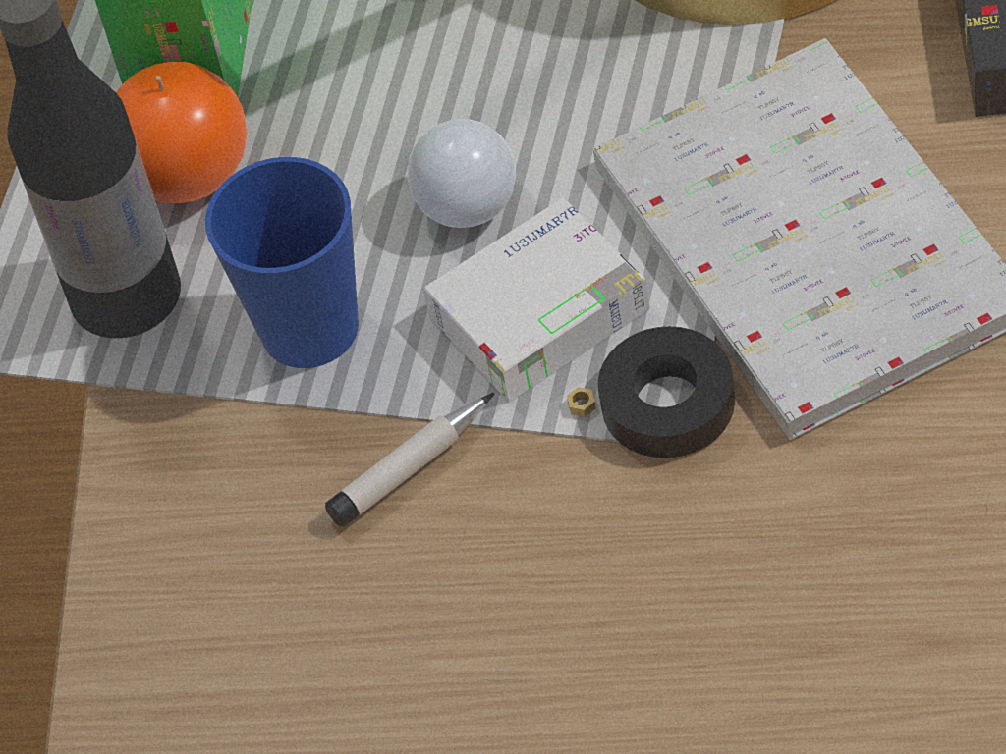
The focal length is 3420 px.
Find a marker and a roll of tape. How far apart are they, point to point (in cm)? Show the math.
Marker: at (402, 463), depth ≈ 169.9 cm
Roll of tape: at (676, 420), depth ≈ 168.8 cm
Gap across the image ≈ 13.7 cm
Depth gap = 169.9 - 168.8 = 1.1 cm
Straight-line distance = √(gap across the image² + depth gap²) = √(13.7² + 1.1²) = 13.7 cm
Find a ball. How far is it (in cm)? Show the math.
Pixel: (461, 173)
Opposite edges: (407, 173), (515, 173)
Span in the image = 515 - 407 = 108 px
Real span ≈ 5.6 cm
Distance = focal length × real span / span in the image = 3420 × 5.6 / 108 = 177.3 cm
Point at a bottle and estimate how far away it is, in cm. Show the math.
Pixel: (85, 180)
Opposite edges: (22, 183), (137, 144)
Span in the image = √((137 - 22)² + (183 - 144)²) = 121 px
Real span ≈ 6.0 cm
Distance = focal length × real span / span in the image = 3420 × 6.0 / 121 = 169.6 cm
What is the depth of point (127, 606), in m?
1.69
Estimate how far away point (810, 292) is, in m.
1.73
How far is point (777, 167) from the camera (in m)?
1.78
